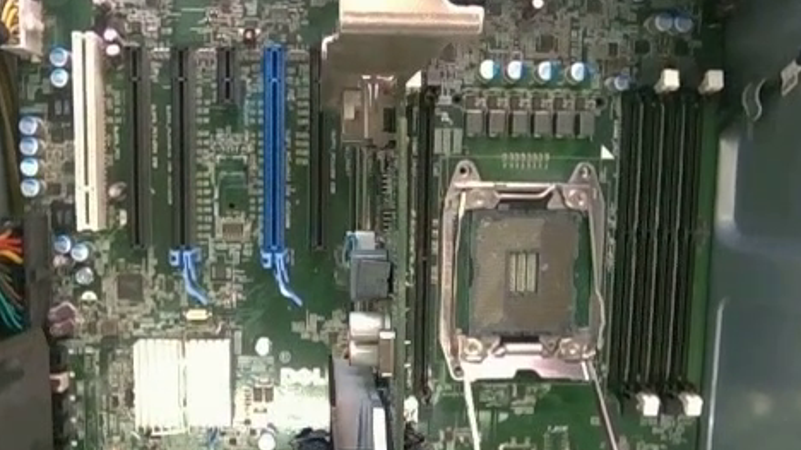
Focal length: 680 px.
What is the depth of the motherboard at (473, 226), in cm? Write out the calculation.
Actual span ≈ 30.3 cm
Opposite edges: (55, 233), (709, 223)
Span in the image = sqrt((709 - 55)^2 + (233 - 223)^2) = 654 px
Distance = focal length * actual span / span in the image = 680 * 30.3 / 654 = 31.5 cm
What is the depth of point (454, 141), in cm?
30.8
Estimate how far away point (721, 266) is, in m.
0.31
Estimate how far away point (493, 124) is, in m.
0.30
